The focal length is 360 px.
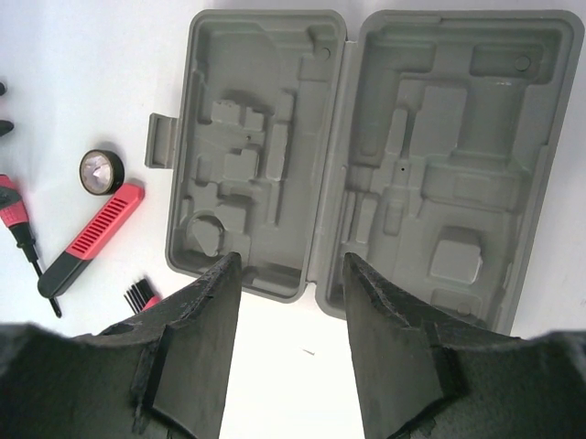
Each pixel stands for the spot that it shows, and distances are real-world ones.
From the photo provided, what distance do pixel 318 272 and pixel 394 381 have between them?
178mm

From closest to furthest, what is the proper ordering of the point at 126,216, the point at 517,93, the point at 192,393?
the point at 192,393 → the point at 517,93 → the point at 126,216

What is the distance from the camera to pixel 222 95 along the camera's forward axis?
28.4 cm

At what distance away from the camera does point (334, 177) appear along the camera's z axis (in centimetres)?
24.3

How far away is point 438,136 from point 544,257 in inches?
3.98

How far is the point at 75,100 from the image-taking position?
344 mm

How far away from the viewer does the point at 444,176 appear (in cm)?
22.7

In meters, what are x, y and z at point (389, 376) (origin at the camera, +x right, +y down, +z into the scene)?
(0.021, 0.035, 0.079)

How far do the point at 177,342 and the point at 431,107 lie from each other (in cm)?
21.1

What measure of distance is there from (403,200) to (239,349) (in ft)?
0.603

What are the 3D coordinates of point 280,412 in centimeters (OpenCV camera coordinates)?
(-1.3, 16.1, 29.4)

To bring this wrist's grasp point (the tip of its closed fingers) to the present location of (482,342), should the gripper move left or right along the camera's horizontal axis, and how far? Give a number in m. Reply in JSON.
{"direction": "right", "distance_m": 0.034}

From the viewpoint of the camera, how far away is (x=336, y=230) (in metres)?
0.245

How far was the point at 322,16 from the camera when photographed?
236 mm

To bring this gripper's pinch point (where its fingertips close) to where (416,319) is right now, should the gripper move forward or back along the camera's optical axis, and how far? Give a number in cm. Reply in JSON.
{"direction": "back", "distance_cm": 6.9}

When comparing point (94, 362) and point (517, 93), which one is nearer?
point (94, 362)

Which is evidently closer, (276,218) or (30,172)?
(276,218)

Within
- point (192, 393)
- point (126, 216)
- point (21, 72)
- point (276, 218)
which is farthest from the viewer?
point (21, 72)

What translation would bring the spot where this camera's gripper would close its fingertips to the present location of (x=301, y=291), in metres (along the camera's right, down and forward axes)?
(0.006, 0.035, 0.108)

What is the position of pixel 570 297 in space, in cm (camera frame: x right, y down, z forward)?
(17.0, 4.9, 21.9)

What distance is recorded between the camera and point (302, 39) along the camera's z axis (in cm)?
25.2

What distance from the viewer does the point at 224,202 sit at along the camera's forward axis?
0.926ft

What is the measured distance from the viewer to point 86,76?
337 millimetres

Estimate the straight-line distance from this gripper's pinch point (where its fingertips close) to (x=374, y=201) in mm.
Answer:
109

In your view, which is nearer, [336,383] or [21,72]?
[336,383]

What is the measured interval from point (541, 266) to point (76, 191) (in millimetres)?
399

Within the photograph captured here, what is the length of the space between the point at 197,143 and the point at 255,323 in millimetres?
155
